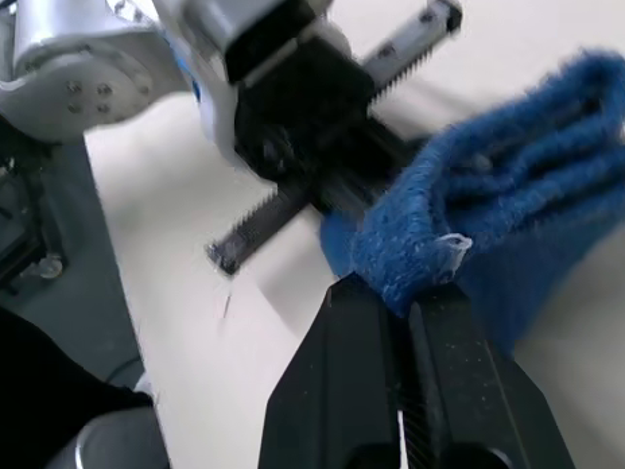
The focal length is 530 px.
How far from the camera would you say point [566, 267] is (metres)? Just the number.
0.121
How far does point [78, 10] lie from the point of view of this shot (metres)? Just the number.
0.216
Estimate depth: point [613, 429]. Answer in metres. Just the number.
0.129
